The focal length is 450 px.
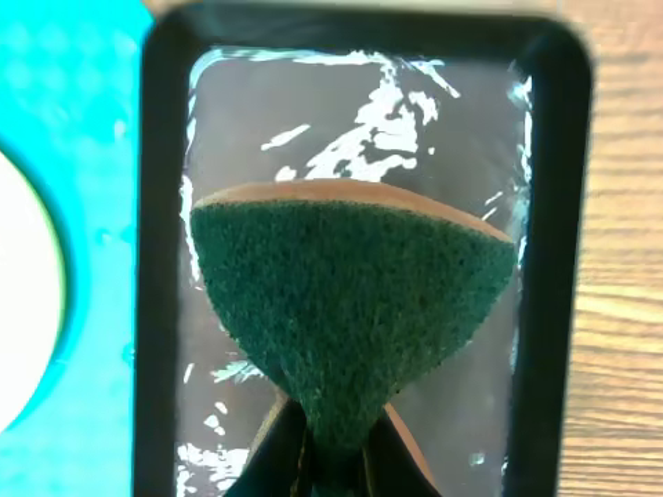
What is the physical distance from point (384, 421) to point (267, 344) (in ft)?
0.08

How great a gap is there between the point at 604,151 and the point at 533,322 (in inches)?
3.70

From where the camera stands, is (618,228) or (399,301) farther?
(618,228)

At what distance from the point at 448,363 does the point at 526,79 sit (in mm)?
146

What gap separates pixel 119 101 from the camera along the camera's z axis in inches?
8.77

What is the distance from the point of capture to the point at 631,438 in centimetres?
23.5

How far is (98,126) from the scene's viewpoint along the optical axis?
22.4 cm

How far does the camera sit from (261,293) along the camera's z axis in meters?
0.08

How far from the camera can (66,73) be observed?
0.22m

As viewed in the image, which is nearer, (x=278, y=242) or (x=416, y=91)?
(x=278, y=242)

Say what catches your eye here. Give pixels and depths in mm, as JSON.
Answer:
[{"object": "black tray", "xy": [156, 276], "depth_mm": 206}, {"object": "green sponge", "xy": [350, 298], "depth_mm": 73}]

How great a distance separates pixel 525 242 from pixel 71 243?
0.23 metres

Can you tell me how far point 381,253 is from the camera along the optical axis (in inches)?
2.87

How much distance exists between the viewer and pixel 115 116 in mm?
223

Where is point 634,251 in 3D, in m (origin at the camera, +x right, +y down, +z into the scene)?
(0.155, 0.002, 0.228)

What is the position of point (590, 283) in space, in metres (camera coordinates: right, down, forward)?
(0.133, 0.018, 0.229)

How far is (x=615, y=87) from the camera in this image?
0.729 feet

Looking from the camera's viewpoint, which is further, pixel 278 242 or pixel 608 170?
pixel 608 170
